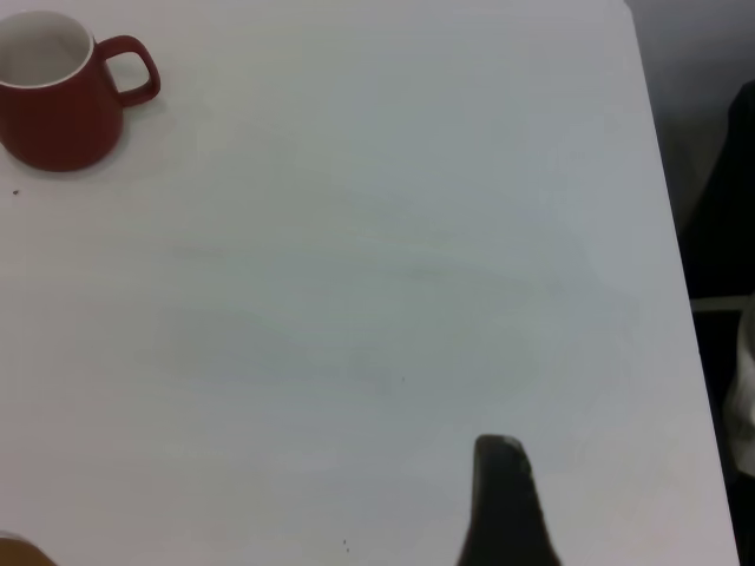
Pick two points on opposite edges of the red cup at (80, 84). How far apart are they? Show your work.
Physical size ≈ 10.2 cm
Edges: (80, 24), (80, 168)
Size in pixels = 168 - 24 = 144 px
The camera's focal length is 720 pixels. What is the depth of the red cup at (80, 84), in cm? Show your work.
Depth = focal length · physical size / size in pixels = 720 · 10.2 / 144 = 51.0 cm
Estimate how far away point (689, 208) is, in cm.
103.1
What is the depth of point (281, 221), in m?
0.549
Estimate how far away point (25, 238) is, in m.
0.524
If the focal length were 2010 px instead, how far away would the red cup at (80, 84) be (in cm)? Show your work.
Depth = focal length · physical size / size in pixels = 2010 · 10.2 / 144 = 142.4 cm
